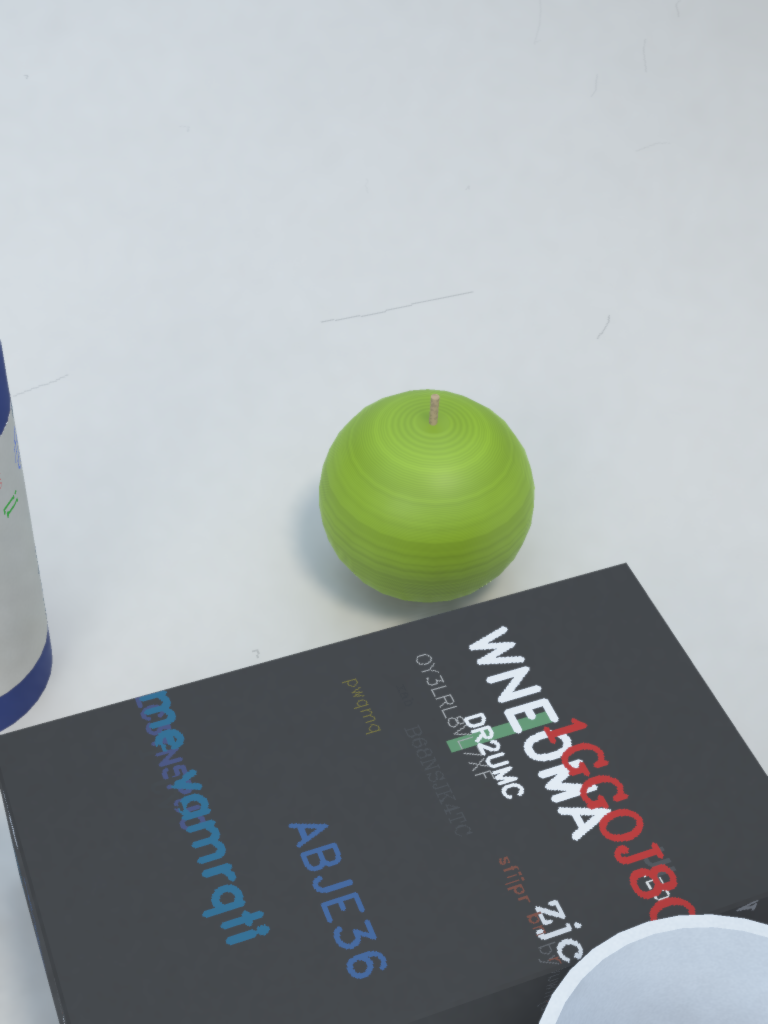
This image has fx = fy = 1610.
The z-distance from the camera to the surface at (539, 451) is 55.6 centimetres.
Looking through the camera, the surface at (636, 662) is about 41.1 centimetres away.
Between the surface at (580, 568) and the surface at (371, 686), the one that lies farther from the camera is the surface at (580, 568).
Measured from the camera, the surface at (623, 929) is 35.7 centimetres away.
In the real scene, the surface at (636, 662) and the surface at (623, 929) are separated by 7.7 centimetres, point to point.
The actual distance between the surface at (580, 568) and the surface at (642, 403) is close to 8.6 centimetres.
